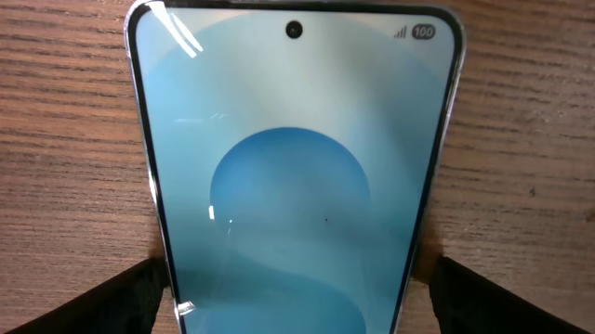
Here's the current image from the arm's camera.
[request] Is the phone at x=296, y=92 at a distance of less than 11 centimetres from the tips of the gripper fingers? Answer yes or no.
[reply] yes
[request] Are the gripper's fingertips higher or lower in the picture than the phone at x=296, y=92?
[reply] lower
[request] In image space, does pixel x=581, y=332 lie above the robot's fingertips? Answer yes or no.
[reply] no
